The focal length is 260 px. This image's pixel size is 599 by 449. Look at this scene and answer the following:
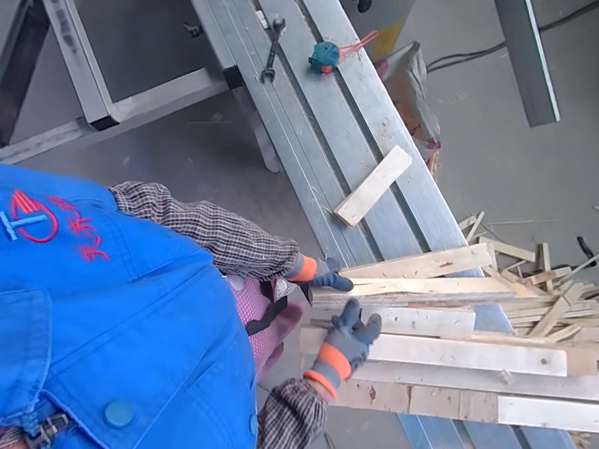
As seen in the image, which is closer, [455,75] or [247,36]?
[247,36]

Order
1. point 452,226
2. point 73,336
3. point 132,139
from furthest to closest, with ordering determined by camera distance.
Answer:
point 132,139, point 452,226, point 73,336

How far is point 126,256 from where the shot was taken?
0.206 metres

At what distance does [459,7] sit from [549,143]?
2.855 feet

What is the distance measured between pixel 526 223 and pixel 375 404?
54.90 inches

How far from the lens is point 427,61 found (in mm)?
1521

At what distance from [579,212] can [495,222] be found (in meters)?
0.450

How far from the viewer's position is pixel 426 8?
122.7 cm

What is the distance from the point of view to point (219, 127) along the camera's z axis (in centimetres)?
121.4

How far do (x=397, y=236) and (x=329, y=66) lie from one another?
0.443 m

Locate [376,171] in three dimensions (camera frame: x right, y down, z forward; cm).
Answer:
(17.7, -12.3, 60.2)

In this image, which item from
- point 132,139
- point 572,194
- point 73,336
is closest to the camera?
point 73,336

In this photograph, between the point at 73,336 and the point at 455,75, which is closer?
the point at 73,336

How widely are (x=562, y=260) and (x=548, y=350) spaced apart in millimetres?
1175

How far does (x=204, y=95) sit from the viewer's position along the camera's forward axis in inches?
28.01

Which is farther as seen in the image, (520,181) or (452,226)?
(520,181)

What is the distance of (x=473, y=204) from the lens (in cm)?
144.7

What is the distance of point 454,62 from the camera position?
1530mm

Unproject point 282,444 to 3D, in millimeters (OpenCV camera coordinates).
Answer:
(-22, 288, 341)

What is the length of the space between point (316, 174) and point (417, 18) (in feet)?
3.940

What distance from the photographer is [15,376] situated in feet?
0.337

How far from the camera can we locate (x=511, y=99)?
141.4 centimetres

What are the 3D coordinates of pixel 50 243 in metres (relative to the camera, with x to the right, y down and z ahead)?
(-0.164, 0.013, 0.172)
